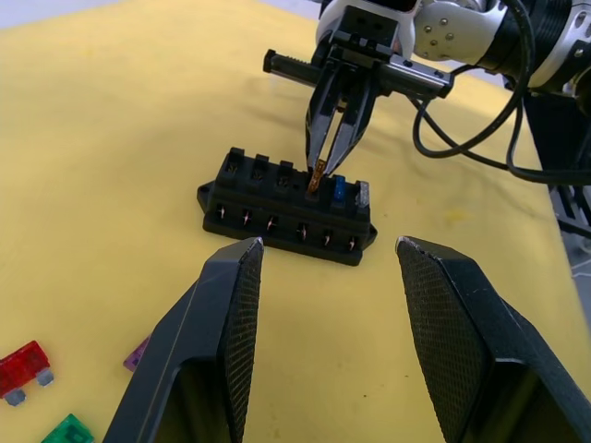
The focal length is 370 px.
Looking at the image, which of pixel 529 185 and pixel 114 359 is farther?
pixel 529 185

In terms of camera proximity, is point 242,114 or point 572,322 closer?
point 572,322

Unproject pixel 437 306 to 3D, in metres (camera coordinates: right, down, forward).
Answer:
(0.030, 0.019, 0.074)

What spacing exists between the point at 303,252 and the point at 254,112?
0.164 meters

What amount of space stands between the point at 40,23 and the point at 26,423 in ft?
1.263

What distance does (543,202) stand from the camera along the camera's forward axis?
1.012ft

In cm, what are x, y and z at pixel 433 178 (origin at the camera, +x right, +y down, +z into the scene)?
(11.6, -3.1, 29.9)

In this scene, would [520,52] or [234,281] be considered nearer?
[234,281]

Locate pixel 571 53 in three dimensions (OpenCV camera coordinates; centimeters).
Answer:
(19.4, -11.3, 24.8)

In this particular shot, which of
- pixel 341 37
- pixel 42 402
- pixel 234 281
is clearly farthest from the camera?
pixel 341 37

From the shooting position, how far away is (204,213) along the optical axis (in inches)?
8.83

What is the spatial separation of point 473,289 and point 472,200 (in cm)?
24.8

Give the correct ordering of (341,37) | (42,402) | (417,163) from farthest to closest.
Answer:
1. (417,163)
2. (341,37)
3. (42,402)

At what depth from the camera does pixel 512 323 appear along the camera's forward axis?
0.061 meters

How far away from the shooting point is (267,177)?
0.209 metres

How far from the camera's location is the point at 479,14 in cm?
24.7

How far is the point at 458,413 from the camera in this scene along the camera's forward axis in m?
0.065

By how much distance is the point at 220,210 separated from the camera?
0.667 feet

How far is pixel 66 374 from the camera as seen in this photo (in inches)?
5.69

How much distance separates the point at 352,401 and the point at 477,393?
111 millimetres

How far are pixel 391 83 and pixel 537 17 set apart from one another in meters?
0.122

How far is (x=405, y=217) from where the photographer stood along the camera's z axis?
0.842 ft

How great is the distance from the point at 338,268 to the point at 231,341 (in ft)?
0.516
